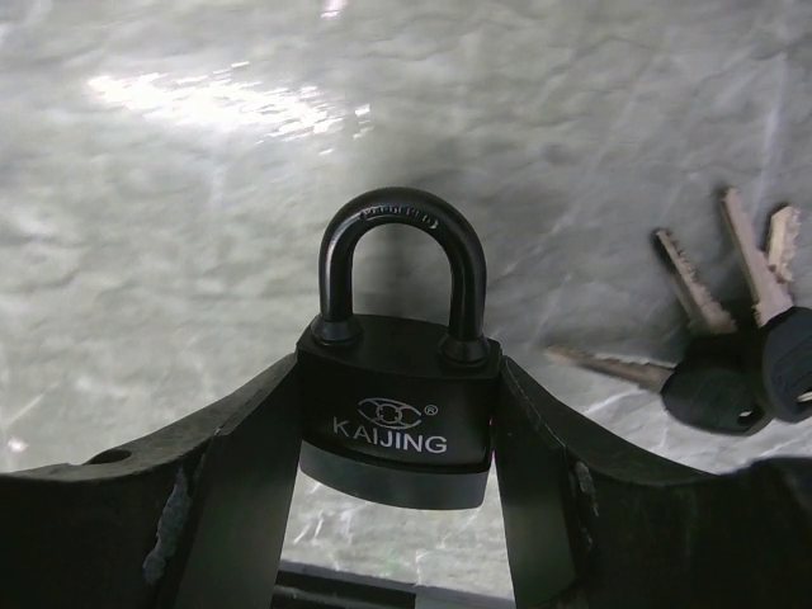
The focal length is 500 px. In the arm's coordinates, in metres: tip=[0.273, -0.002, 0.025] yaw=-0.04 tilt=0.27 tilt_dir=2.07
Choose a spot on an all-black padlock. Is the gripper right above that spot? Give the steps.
All-black padlock: at (396, 406)
Going straight down, the gripper lands at: (397, 363)
Error right in the image ≈ 0.004 m
Error up in the image ≈ 0.007 m, after correcting for the viewing angle (in raw pixels, the point is below the landing spot)
Image right, in the arm's axes = (cos(yaw), sin(yaw)) = (cos(-0.04), sin(-0.04)) = (0.999, -0.040)
Image up, in the arm's axes = (-sin(yaw), cos(yaw)) = (0.040, 0.999)
Move = error right × image right + error up × image up = 0.004 × (0.999, -0.040) + 0.007 × (0.040, 0.999) = (0.004, 0.007) m
Goal = tip + move = (0.273, -0.002) + (0.004, 0.007) = (0.277, 0.005) m
Length of the move = √(0.004² + 0.007²) = 0.008 m
Lined up (within 0.02 m)? 0.008 < 0.02, so yes
